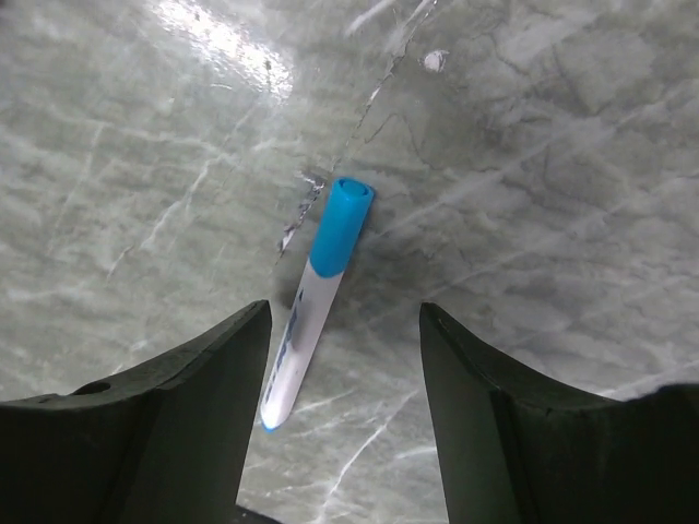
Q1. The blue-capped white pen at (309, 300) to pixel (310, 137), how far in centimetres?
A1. 5.5

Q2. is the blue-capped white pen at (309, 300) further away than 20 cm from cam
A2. no

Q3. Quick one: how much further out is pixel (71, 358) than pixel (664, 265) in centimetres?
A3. 6.4

